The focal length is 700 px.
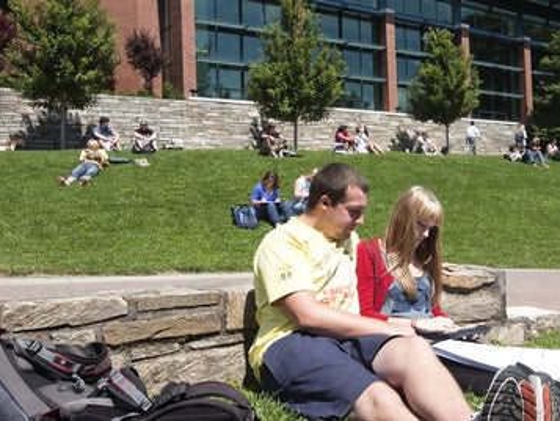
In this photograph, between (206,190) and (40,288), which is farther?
(206,190)

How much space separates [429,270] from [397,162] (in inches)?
736

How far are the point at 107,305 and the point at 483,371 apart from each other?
1898mm

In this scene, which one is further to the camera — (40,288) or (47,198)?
(47,198)

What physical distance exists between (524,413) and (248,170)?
55.4 feet

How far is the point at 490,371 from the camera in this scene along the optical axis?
3.41 metres

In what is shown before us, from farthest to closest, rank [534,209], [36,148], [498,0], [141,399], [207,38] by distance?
1. [498,0]
2. [207,38]
3. [36,148]
4. [534,209]
5. [141,399]

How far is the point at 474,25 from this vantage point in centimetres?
4478

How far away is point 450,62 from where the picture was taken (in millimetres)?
32426

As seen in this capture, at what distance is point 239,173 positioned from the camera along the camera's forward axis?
1864 cm

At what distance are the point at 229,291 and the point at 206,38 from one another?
33202 mm

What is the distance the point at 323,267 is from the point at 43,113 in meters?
25.0

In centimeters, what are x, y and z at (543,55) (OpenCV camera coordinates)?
(1846, -1088, 4750)

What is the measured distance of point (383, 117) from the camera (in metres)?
35.3

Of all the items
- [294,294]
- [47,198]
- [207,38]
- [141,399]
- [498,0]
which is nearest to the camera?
[141,399]

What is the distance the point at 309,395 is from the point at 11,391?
1207 mm

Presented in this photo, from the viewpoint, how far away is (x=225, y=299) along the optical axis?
394 cm

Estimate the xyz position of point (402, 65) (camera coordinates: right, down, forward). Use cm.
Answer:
(733, -870, 4156)

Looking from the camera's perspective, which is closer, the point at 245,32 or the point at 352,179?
the point at 352,179

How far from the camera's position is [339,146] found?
25710 mm

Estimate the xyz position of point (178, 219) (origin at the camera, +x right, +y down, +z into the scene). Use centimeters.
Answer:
(-196, 17, 1409)

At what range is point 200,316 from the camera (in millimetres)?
3875

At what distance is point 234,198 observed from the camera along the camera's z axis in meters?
16.2
